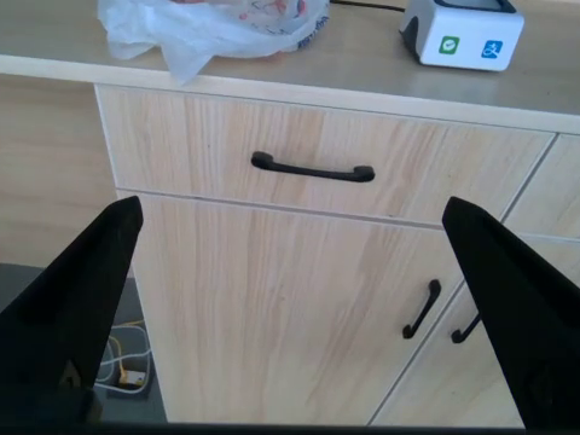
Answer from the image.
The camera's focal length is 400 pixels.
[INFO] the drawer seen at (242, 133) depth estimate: 0.391 meters.
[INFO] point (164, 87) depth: 0.363 meters.
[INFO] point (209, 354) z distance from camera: 0.694 meters.
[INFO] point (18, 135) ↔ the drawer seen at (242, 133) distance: 0.894 meters.
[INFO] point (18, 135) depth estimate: 0.983 meters.
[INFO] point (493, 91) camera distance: 0.388 meters.
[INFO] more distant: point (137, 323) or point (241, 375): Point (137, 323).
